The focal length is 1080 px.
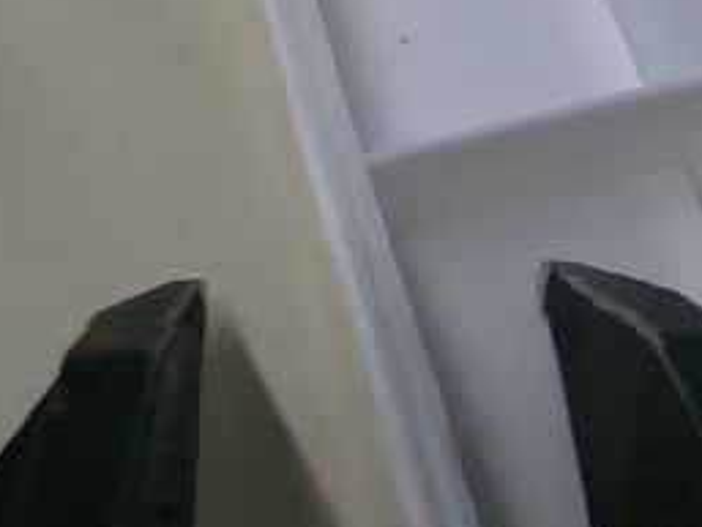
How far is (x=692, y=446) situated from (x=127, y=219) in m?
0.06

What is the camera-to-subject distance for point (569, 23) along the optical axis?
119 millimetres

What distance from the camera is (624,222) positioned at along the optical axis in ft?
0.35

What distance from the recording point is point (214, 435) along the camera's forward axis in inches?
3.84

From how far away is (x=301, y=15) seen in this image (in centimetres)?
11.2

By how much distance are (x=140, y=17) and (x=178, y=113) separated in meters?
0.01

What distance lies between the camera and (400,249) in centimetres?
10.5

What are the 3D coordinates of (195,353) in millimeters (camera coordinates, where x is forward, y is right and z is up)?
(90, -13, -7)

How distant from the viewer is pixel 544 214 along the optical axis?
108 millimetres

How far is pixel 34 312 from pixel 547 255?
0.05 m

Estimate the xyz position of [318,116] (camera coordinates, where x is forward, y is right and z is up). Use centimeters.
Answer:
(10.5, -0.3, 1.4)

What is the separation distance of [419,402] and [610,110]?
36 mm

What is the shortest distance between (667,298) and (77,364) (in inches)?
1.80

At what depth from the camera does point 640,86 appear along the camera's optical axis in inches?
4.41

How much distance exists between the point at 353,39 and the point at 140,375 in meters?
0.05

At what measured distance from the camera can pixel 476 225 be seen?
4.22 inches

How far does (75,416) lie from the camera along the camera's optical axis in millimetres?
73

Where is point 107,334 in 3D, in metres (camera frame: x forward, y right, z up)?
(0.082, -0.019, -0.005)
